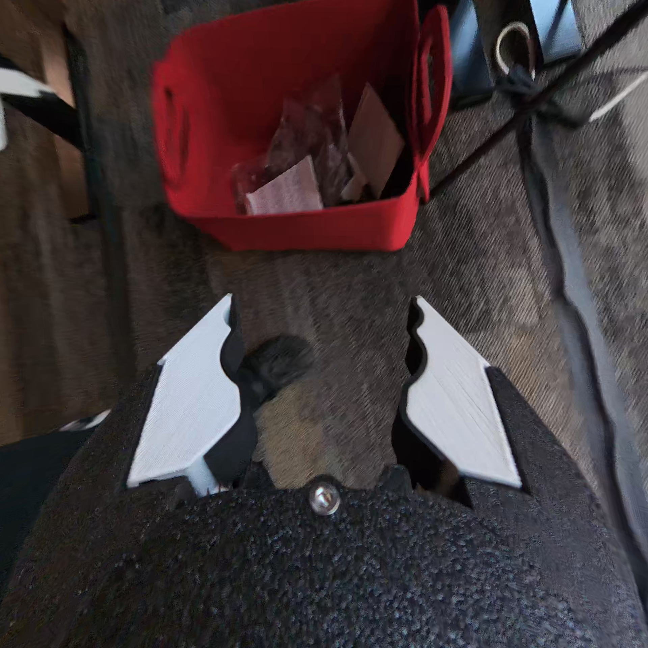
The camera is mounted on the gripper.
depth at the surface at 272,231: 0.50 m.
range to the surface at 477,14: 0.63 m.
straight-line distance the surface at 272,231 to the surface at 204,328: 0.44 m.
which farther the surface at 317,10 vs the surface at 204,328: The surface at 317,10.
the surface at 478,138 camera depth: 0.63 m.
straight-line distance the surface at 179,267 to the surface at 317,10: 0.60 m.
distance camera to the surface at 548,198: 0.61 m.
